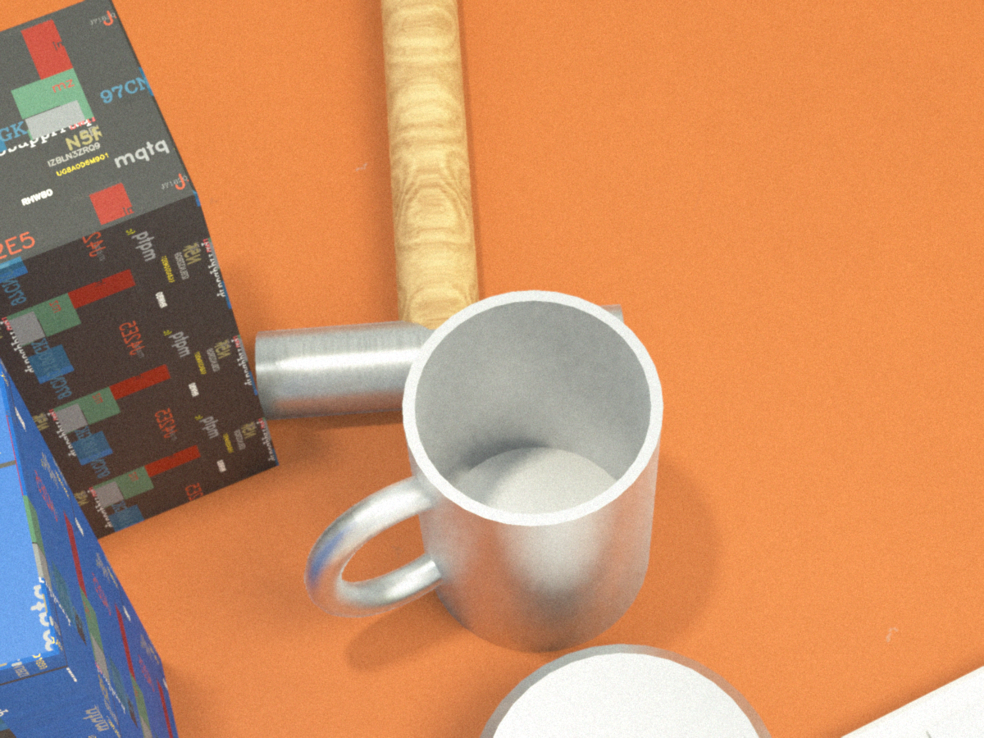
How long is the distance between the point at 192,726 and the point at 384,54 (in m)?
0.227

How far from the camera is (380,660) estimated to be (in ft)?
2.012

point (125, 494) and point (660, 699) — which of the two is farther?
point (125, 494)

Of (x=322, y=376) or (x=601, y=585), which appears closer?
(x=601, y=585)

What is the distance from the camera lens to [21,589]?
41.5 centimetres

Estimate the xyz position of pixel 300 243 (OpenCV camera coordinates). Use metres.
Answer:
(-0.061, -0.040, 0.676)

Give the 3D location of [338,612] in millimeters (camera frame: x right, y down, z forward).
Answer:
(-42, 66, 577)

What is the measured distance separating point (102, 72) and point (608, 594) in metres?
0.200

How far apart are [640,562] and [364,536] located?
0.306 feet

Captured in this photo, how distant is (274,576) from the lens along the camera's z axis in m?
0.626

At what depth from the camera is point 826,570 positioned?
62.1 centimetres

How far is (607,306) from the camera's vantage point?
25.18 inches

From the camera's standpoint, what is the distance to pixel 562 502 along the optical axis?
0.629m

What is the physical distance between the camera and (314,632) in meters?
0.618

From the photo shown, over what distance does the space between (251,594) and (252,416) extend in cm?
5.6

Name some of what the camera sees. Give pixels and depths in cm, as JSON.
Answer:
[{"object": "mug", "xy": [521, 446], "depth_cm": 63.6}]

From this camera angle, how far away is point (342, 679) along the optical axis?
611 mm
